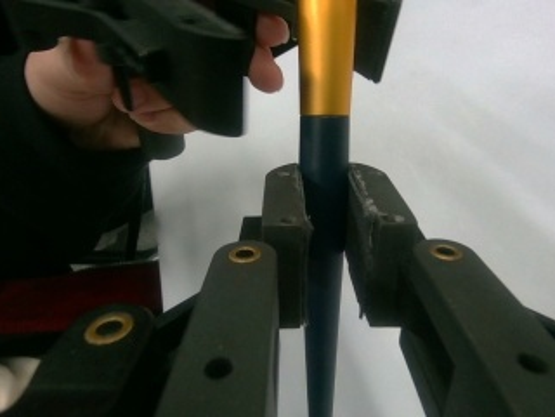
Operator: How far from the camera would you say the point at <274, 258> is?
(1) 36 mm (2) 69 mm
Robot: 2
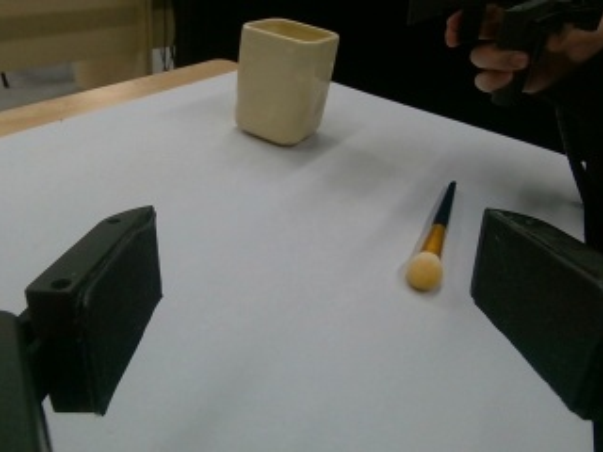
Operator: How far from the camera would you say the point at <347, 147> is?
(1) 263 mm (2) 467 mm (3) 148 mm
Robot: 2
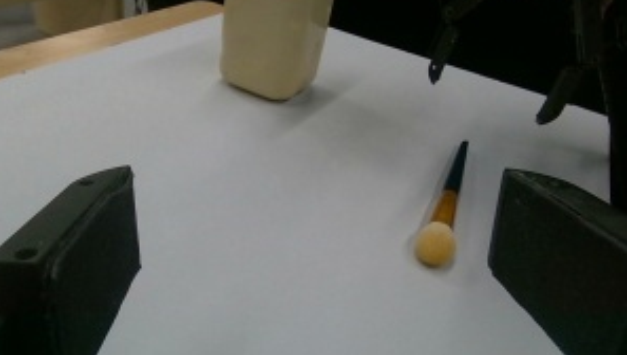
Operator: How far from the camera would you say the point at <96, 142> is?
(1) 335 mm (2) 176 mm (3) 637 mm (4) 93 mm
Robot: 1
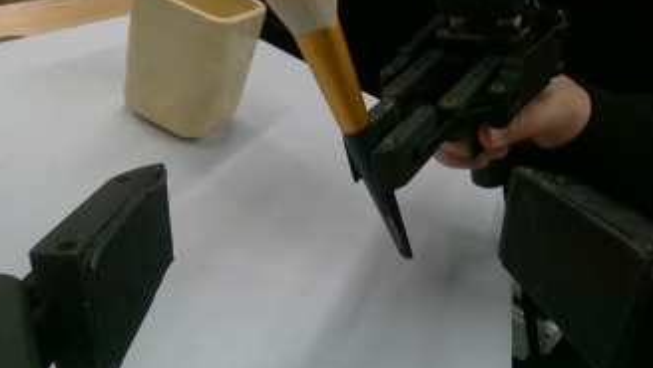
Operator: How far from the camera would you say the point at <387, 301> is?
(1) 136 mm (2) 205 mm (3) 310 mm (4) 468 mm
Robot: 3
